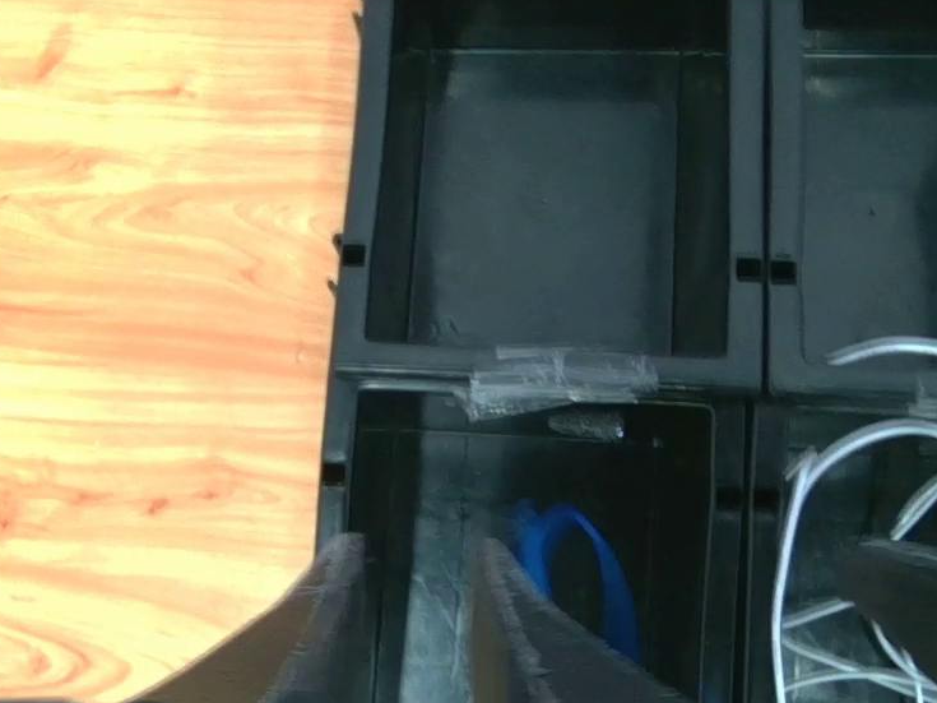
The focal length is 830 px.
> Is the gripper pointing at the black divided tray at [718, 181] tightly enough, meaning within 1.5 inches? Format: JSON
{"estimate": false}
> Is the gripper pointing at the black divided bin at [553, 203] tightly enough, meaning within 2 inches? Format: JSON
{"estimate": false}
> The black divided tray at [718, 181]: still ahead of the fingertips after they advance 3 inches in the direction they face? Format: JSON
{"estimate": true}
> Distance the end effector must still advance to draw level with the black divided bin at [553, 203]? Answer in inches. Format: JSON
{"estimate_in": 7.9}
